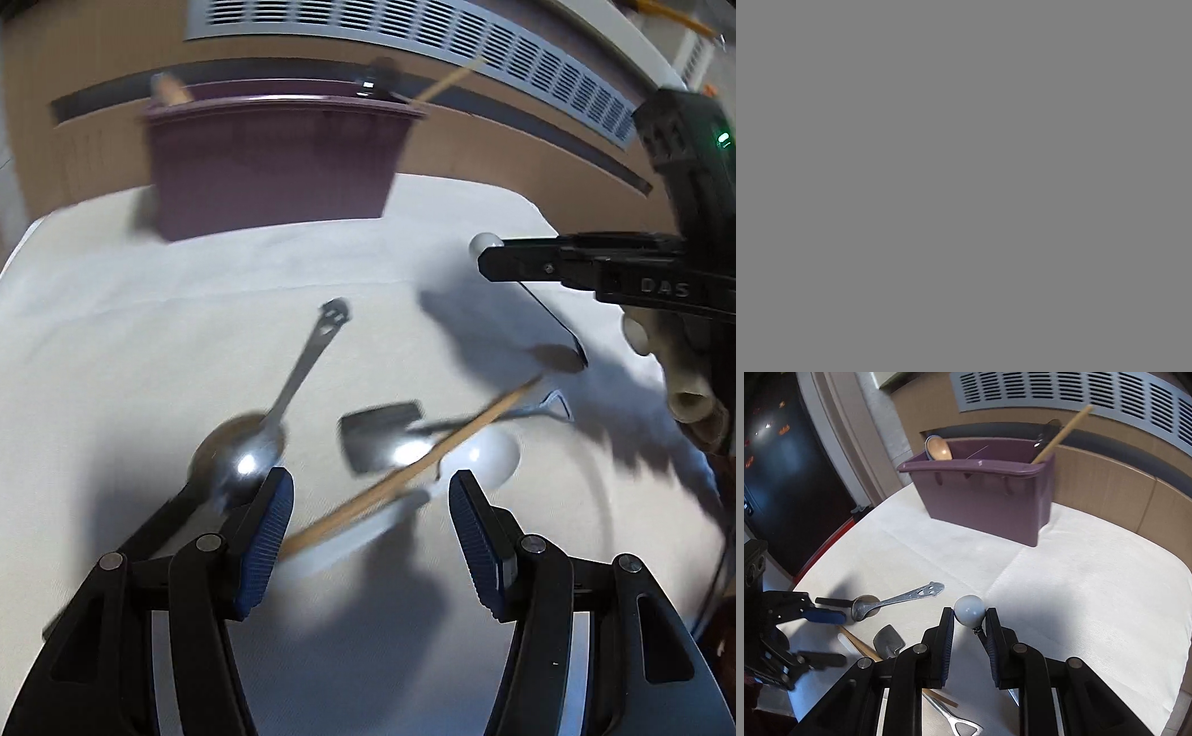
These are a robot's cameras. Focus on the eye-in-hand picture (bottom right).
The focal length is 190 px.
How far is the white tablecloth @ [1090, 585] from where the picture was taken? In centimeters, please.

15.8 centimeters

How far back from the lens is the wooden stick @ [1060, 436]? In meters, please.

0.102 meters

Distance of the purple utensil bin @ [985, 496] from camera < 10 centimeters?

no

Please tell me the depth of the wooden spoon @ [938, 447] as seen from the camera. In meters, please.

0.243 meters

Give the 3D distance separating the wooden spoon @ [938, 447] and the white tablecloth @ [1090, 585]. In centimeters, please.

26.9 centimeters

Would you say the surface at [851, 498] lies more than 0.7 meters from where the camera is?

yes

